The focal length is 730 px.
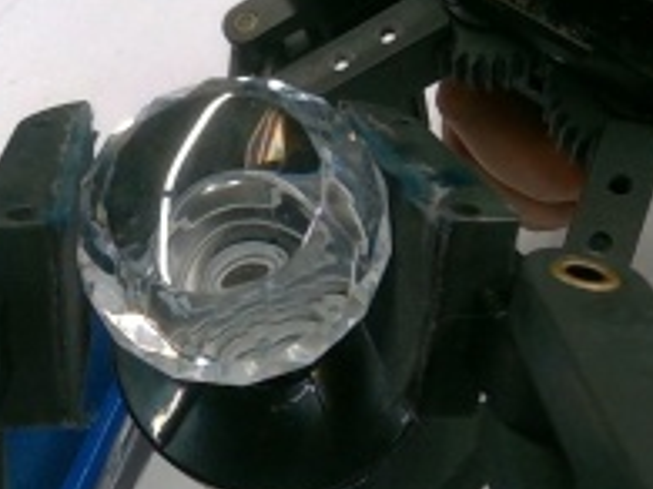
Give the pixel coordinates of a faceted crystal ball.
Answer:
[236,226]

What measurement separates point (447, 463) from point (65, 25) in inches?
12.22

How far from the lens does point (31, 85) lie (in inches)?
12.55

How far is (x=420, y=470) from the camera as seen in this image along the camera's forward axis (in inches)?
4.80

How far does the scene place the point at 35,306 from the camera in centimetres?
7.6

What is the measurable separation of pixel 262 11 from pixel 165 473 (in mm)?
136

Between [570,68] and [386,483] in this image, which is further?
[570,68]

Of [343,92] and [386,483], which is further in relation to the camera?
[343,92]

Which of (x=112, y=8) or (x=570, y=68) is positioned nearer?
(x=570, y=68)

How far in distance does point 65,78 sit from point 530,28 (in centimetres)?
24.4

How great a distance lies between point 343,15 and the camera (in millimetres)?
160

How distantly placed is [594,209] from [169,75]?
24.0cm

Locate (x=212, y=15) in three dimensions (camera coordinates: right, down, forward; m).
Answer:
(-0.058, -0.117, 0.363)

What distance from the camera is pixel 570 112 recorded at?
14.6 centimetres

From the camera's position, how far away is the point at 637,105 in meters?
0.142

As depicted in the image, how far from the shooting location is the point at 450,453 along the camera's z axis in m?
0.122

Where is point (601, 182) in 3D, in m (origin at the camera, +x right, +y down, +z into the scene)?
(0.046, -0.011, 0.135)

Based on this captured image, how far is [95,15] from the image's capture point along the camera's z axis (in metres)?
0.357
